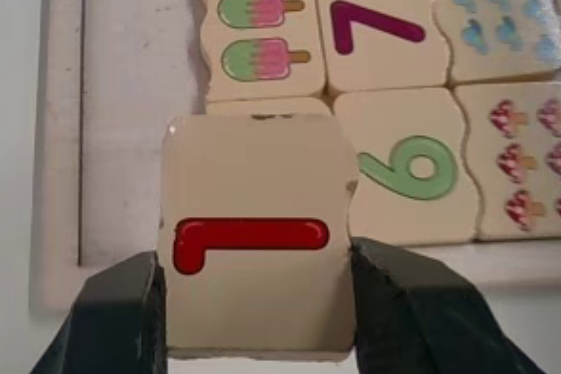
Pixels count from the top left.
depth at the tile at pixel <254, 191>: 10.1 cm
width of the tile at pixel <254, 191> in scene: 2.4 cm
